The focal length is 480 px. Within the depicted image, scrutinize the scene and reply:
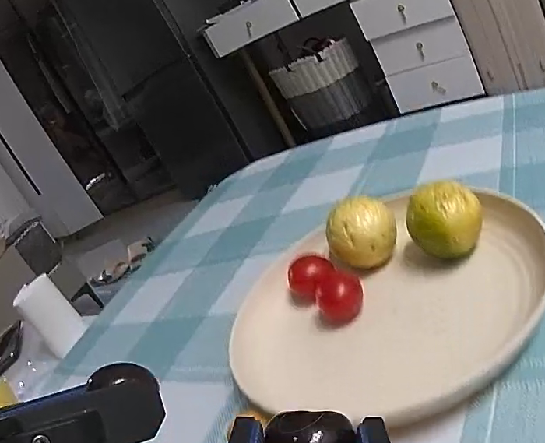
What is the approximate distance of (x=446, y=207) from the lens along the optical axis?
0.27 meters

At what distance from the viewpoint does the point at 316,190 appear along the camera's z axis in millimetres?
514

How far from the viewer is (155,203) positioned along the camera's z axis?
10.240 ft

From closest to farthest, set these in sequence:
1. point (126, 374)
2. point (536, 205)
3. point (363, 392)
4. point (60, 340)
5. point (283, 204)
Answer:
point (126, 374), point (363, 392), point (536, 205), point (283, 204), point (60, 340)

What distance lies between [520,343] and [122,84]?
2.62m

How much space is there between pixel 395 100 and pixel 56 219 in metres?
2.87

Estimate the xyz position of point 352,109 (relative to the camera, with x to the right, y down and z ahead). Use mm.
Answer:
(339, -499, 2045)

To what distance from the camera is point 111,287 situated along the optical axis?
81.87 inches

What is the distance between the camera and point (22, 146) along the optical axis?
129.30 inches

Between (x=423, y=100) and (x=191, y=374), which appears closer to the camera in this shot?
(x=191, y=374)

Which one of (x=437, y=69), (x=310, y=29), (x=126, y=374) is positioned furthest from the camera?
(x=310, y=29)

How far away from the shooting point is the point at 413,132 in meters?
0.54

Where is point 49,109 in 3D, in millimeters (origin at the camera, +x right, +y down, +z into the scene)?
(-1535, -835, 3015)

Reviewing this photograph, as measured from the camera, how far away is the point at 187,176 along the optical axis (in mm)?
2679

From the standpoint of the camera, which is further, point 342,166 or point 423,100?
point 423,100

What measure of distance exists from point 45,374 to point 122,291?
0.950ft

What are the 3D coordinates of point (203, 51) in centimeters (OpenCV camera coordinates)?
(-34.2, -84.5, 224.3)

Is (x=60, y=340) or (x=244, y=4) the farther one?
(x=244, y=4)

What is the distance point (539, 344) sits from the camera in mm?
205

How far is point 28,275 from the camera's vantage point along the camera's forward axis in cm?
129.8

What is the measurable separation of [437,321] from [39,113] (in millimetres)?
3423

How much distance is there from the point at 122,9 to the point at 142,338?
2.23 m

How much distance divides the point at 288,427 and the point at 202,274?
35.9 centimetres
